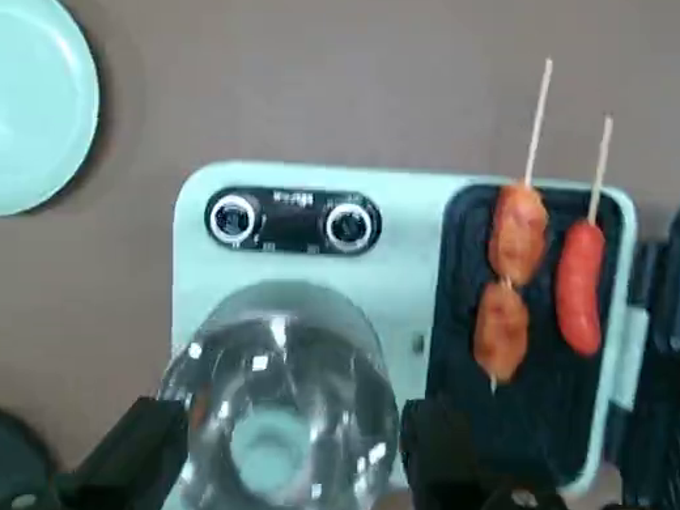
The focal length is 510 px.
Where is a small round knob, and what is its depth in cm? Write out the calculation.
Position in the image: (347, 222)
Opposite edges: (349, 203), (349, 251)
Size in the image = 251 - 203 = 48 px
Physical size: about 3.6 cm
Distance = focal length * physical size / size in the image = 510 * 3.6 / 48 = 38.2 cm
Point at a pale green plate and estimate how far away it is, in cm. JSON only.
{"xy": [1, 69], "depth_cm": 42.1}
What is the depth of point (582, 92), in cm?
42.1
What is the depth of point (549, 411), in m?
0.410
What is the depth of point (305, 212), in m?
0.383
